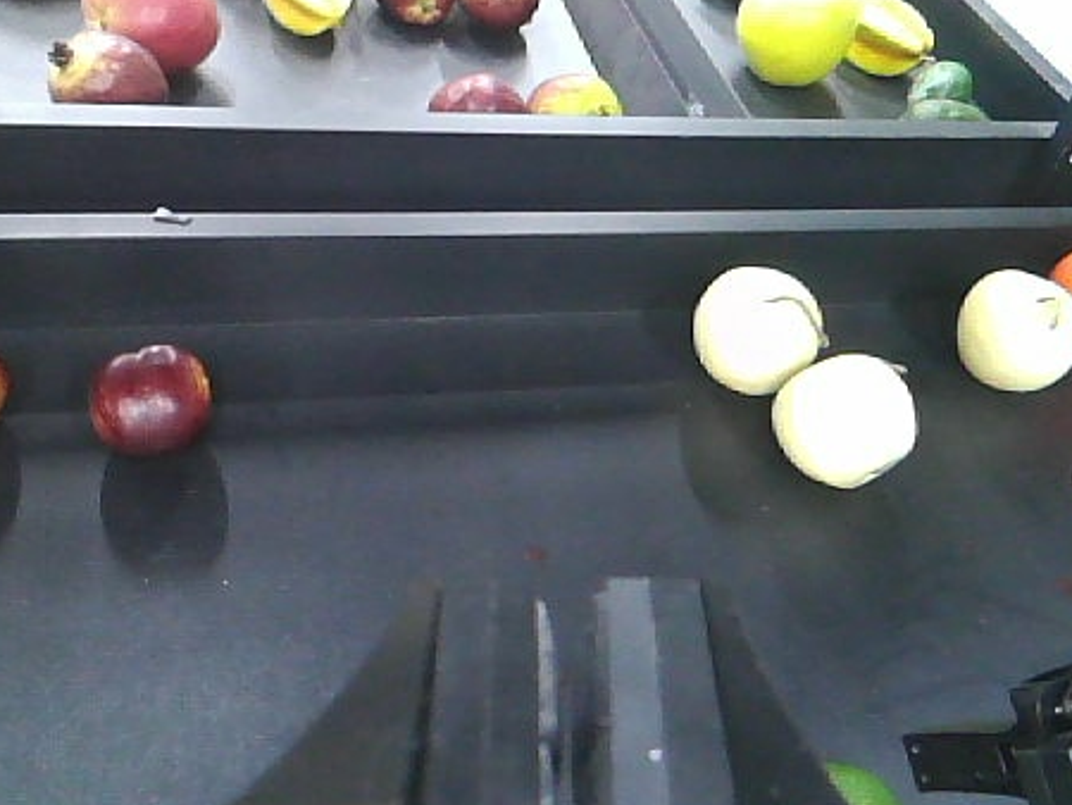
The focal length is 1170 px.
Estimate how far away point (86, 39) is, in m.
0.829
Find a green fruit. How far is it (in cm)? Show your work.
Position in the image: (935, 79)
Edges: (911, 80), (970, 80)
Size in the image = 970 - 911 = 59 px
Real size ~ 5.2 cm
Distance = focal length * real size / size in the image = 1170 * 5.2 / 59 = 103.1 cm
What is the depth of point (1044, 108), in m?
1.057
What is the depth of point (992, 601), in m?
0.690
